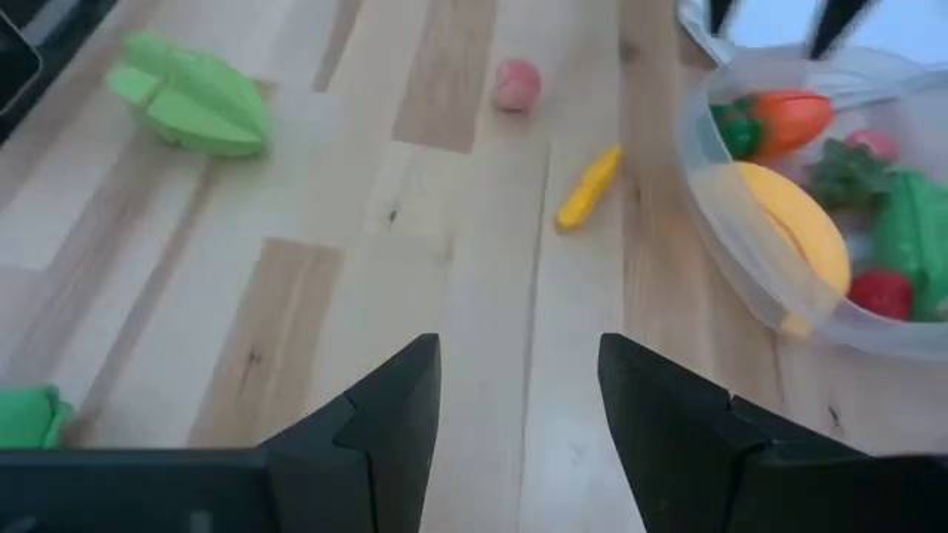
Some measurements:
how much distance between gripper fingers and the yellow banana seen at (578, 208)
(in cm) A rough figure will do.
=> Approx. 16 centimetres.
